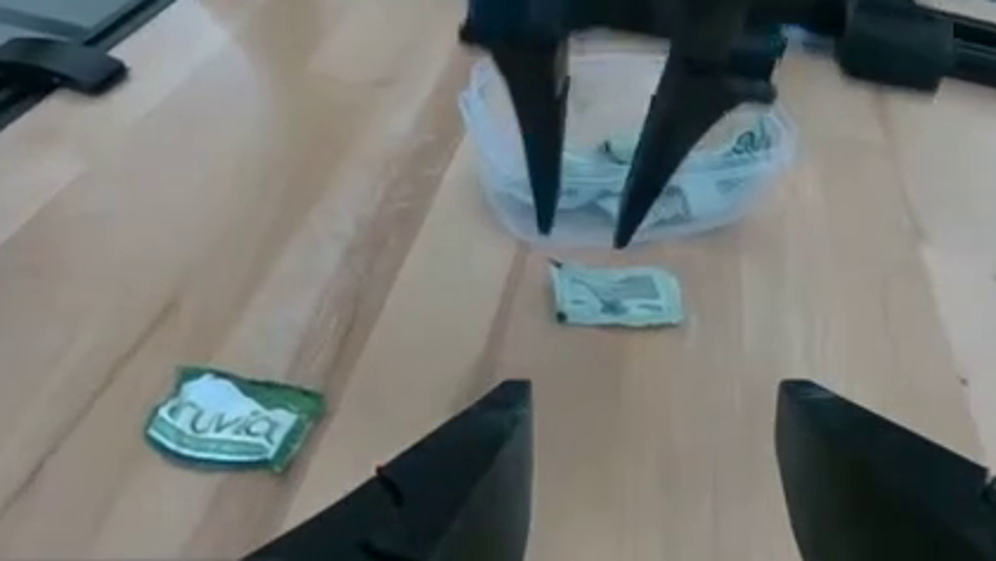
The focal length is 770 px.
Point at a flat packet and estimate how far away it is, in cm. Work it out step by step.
Location: (618, 294)
Opposite edges: (555, 293), (681, 298)
Apparent size = √((681 - 555)² + (298 - 293)²) = 126 px
Physical size ≈ 5.2 cm
Depth = focal length · physical size / apparent size = 770 · 5.2 / 126 = 31.8 cm
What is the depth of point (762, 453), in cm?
27.0
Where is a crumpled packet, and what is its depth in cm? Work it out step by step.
Location: (237, 422)
Opposite edges: (157, 408), (306, 437)
Apparent size = √((306 - 157)² + (437 - 408)²) = 152 px
Physical size ≈ 4.7 cm
Depth = focal length · physical size / apparent size = 770 · 4.7 / 152 = 23.8 cm
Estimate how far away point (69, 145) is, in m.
0.33
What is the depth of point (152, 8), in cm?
42.0
